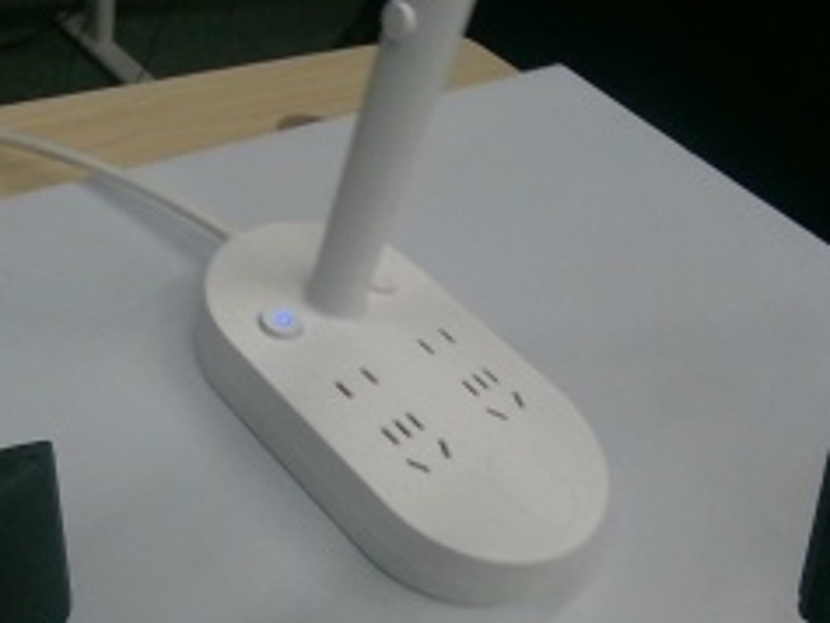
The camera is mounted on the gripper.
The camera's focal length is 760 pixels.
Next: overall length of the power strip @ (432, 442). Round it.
0.18 m
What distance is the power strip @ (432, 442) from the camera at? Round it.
0.26 m
